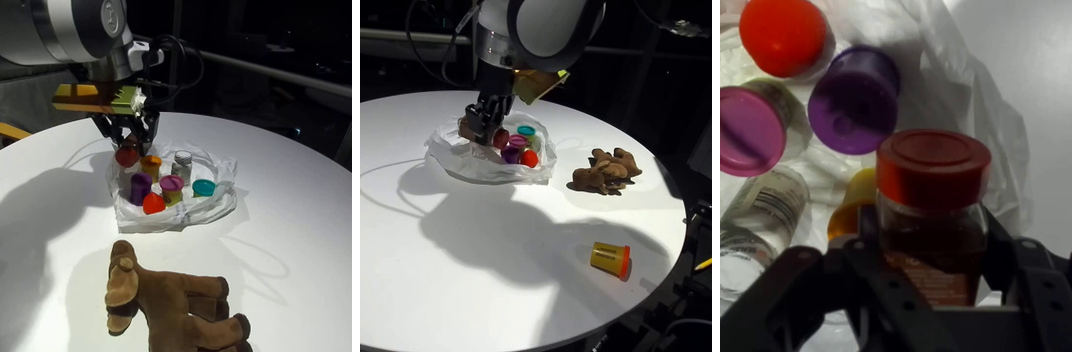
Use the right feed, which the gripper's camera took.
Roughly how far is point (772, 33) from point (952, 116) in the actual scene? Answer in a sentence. It comes to 0.113 meters.
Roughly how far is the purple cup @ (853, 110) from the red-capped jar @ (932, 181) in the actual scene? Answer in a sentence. It comes to 0.068 meters.
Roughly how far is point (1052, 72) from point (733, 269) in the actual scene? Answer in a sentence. It comes to 0.217 meters.
